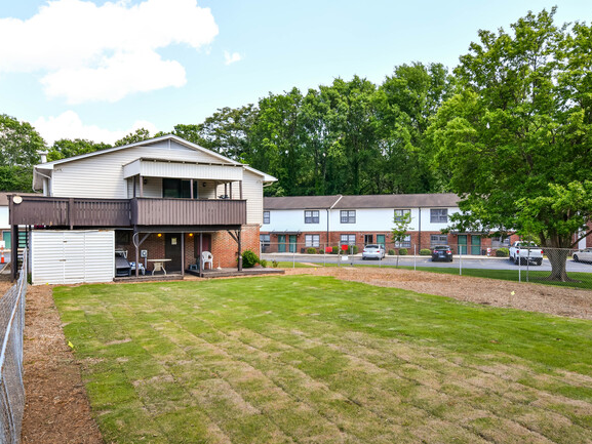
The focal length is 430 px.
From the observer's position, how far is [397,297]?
14.9 metres

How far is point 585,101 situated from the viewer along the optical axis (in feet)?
69.3

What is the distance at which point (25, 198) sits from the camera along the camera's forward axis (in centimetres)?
1808

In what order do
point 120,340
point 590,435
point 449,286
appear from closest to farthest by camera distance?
point 590,435 → point 120,340 → point 449,286

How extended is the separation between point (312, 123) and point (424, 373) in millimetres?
57086

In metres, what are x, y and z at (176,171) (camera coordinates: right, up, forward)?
(-5.63, 2.38, 20.45)

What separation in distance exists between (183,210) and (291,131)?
46.1 metres

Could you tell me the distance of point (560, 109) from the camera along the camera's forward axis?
22.0 metres

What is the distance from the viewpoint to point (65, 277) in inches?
709

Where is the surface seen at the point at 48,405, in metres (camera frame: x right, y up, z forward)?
(-3.34, -2.48, 5.86)

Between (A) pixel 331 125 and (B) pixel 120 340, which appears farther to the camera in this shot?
(A) pixel 331 125

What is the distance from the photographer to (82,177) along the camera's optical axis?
20.7m

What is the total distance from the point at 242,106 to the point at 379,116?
74.4 feet

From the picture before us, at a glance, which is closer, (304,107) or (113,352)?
(113,352)

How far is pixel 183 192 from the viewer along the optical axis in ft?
75.3

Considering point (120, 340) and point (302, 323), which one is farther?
point (302, 323)

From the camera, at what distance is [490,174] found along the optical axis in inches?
955

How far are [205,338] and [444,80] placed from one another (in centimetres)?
5777

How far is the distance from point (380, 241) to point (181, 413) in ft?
132

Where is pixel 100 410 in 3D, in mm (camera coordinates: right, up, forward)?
(-2553, -2459, 5640)

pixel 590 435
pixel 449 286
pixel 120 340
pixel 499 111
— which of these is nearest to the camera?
pixel 590 435

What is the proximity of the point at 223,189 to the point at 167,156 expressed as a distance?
3.57 metres

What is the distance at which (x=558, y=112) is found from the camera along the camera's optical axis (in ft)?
70.8
